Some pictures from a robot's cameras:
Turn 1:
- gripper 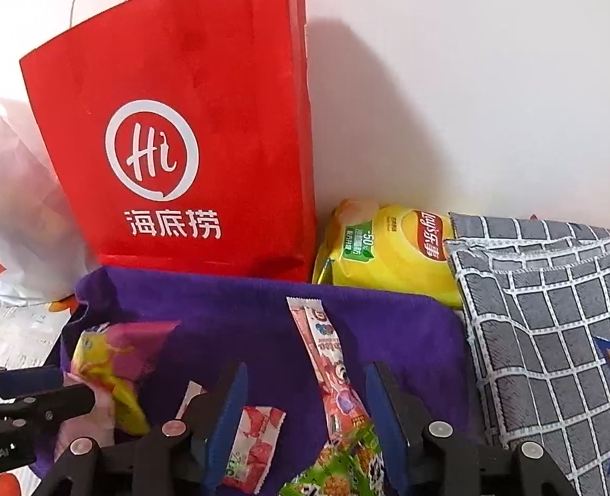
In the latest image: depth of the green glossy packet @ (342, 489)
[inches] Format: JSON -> {"answer_in": 5.3}
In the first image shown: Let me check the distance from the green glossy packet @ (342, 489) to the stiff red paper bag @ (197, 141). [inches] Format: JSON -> {"answer_in": 9.1}
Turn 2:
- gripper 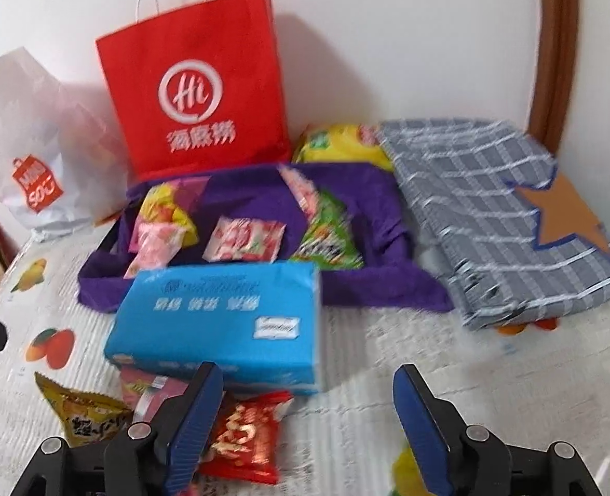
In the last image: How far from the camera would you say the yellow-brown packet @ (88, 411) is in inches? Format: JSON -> {"answer_in": 5.7}
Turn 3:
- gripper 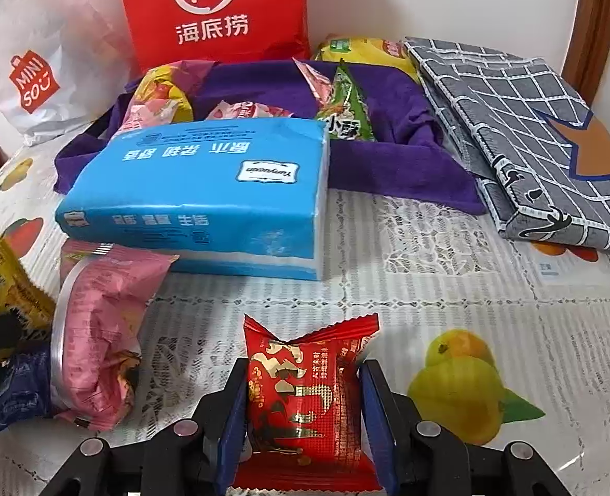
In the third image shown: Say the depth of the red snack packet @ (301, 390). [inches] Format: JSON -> {"answer_in": 3.7}
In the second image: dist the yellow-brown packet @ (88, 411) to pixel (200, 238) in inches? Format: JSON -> {"answer_in": 9.6}
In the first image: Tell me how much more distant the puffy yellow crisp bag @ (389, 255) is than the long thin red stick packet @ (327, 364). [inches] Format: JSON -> {"answer_in": 2.6}
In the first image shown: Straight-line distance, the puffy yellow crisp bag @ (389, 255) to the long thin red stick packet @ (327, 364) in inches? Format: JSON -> {"answer_in": 4.5}
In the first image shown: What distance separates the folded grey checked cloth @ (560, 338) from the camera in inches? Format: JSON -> {"answer_in": 8.2}
